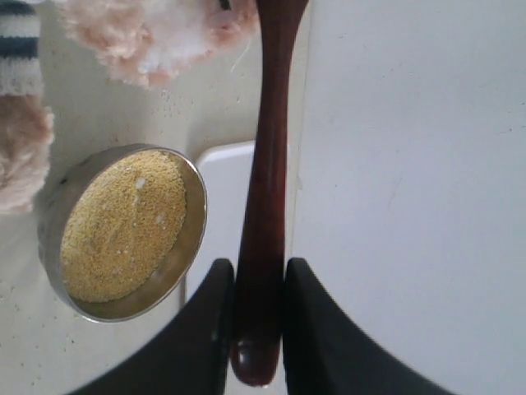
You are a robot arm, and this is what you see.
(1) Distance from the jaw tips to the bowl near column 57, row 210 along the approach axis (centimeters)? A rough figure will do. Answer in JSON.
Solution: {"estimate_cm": 14}
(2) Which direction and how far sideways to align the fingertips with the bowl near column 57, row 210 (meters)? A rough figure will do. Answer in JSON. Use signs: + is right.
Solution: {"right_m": -0.13}
